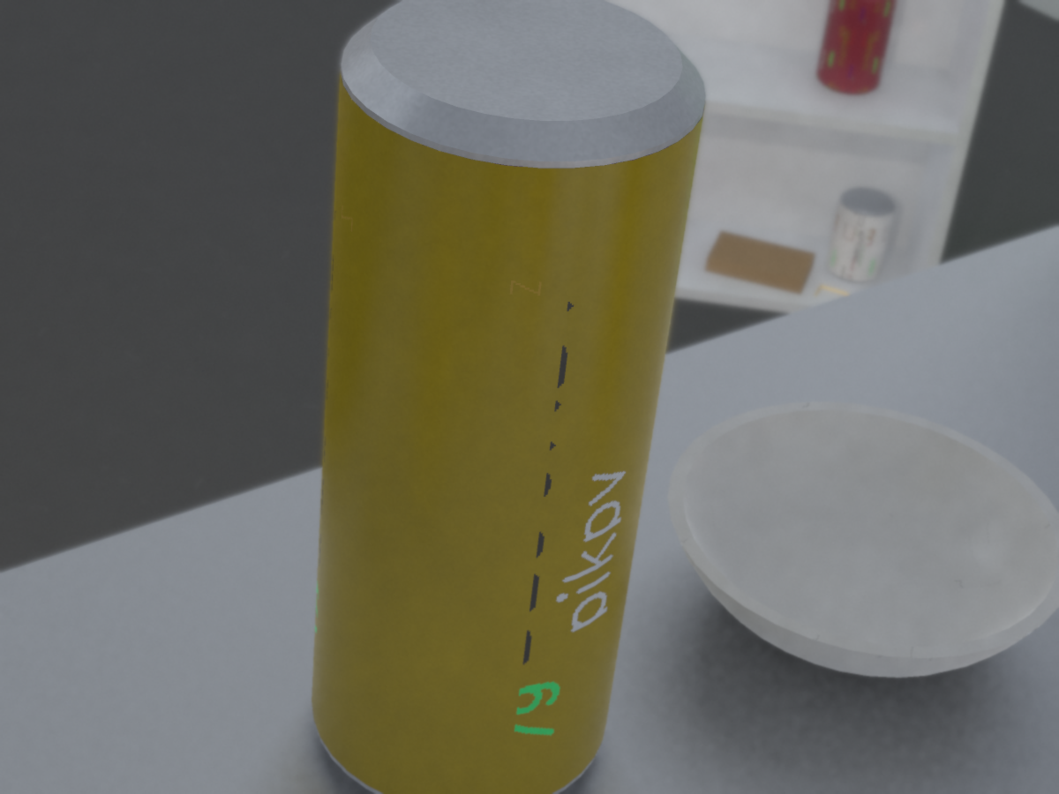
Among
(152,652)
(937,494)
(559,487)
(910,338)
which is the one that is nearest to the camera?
(559,487)

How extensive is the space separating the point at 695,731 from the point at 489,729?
0.05 meters

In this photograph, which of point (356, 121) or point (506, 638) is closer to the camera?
point (356, 121)

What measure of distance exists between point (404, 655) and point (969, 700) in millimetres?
121

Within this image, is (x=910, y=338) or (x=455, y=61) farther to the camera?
(x=910, y=338)

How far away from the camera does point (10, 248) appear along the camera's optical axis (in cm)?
260.7

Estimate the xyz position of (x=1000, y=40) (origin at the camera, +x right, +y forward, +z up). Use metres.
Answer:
(0.807, 3.450, 0.612)

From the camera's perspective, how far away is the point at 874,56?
2518mm

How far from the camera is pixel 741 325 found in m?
2.62

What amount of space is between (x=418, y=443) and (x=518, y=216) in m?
0.04

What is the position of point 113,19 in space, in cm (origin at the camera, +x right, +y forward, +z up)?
(-65.9, 318.8, 59.7)

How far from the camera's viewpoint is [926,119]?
2.51 meters

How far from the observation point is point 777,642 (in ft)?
1.22

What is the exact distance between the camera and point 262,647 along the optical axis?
0.38 meters

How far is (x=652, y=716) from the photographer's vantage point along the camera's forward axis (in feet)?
1.22

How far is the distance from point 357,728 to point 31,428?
6.666 feet

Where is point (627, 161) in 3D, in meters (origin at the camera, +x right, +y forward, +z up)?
(0.013, 0.274, 0.032)

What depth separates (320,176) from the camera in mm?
2840

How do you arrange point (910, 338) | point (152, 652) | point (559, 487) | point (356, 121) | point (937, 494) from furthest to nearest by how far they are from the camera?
point (910, 338) → point (937, 494) → point (152, 652) → point (559, 487) → point (356, 121)

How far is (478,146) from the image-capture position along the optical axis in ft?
0.89

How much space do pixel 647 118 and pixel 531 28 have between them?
0.093 ft

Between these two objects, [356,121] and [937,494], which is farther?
[937,494]

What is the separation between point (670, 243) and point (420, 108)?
44 mm
